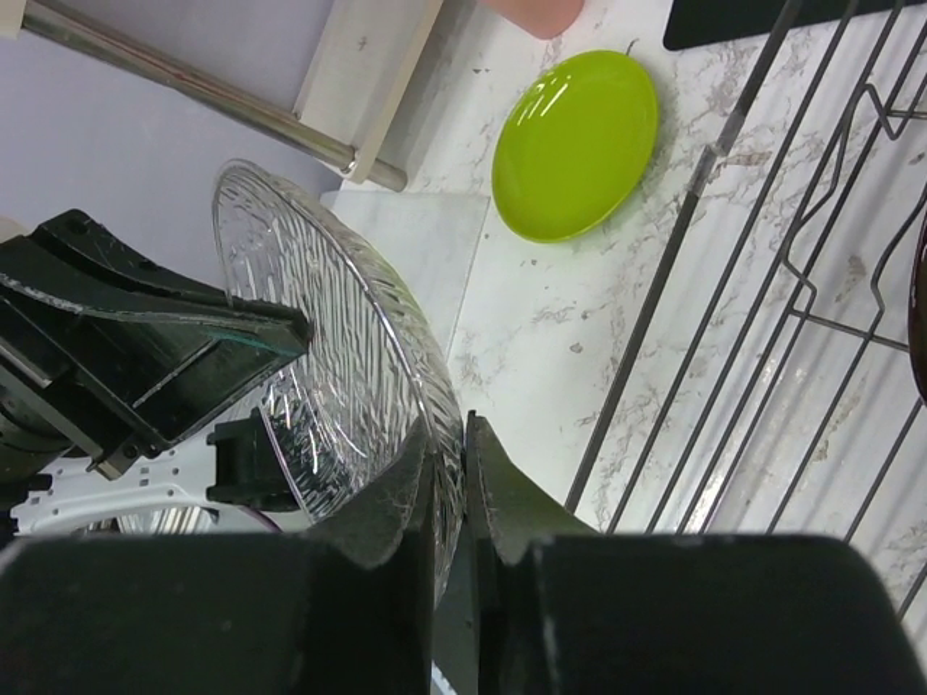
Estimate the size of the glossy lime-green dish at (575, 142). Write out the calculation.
True size ≈ 15.0 cm
Edges: (510, 229), (639, 64)
Size in the image = sqrt((639 - 510)^2 + (229 - 64)^2) = 209 px
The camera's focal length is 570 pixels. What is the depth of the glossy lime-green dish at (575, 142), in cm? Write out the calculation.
Distance = focal length * true size / size in the image = 570 * 15.0 / 209 = 40.9 cm
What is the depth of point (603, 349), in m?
0.407
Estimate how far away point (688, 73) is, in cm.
39.0
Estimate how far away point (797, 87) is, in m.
0.338
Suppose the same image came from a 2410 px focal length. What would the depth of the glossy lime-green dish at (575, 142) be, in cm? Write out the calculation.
Distance = focal length * true size / size in the image = 2410 * 15.0 / 209 = 173.0 cm
